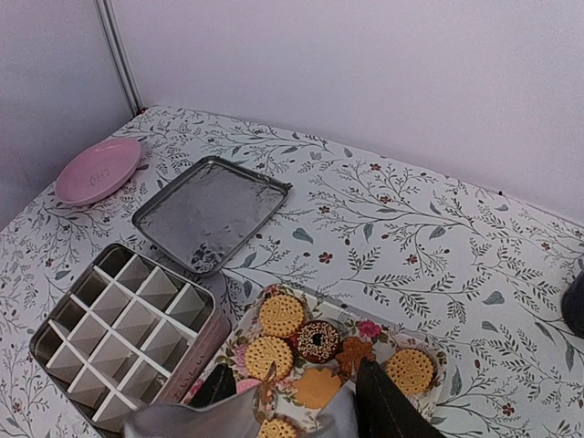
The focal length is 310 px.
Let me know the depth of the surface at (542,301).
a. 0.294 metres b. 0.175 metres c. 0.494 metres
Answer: a.
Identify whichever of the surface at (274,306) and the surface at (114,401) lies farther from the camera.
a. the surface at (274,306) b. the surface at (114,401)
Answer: a.
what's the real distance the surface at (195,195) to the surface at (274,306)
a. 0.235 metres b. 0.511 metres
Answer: a.
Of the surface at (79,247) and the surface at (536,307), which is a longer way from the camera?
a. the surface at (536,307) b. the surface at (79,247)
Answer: b.
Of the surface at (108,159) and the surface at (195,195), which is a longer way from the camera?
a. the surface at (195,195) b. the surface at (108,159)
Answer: b.
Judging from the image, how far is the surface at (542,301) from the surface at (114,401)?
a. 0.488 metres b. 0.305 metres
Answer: a.
